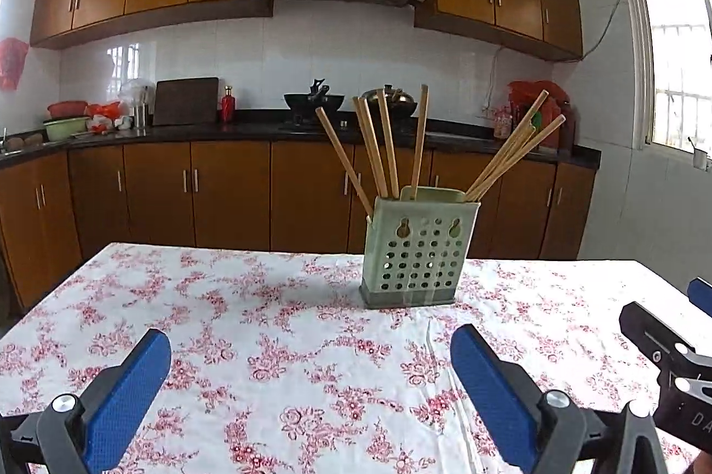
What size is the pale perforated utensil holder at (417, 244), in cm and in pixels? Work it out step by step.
Real size: about 15.6 cm
Opposite edges: (413, 306), (426, 187)
Size in pixels = sqrt((426 - 413)^2 + (306 - 187)^2) = 120 px
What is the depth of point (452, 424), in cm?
23.7
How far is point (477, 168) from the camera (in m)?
1.523
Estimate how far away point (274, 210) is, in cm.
159.3
